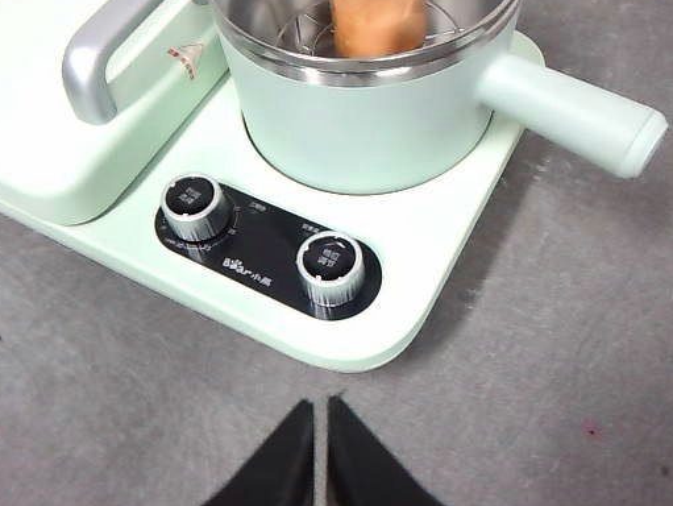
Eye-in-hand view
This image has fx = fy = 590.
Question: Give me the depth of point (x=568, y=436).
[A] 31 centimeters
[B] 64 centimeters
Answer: A

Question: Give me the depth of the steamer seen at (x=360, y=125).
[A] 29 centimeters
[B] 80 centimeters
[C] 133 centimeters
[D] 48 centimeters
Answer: A

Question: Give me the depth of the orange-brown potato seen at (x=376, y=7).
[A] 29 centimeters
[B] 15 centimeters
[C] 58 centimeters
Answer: A

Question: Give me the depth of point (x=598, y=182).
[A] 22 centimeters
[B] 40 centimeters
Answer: B

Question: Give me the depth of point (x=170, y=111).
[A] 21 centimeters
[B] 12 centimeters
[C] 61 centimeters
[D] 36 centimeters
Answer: D

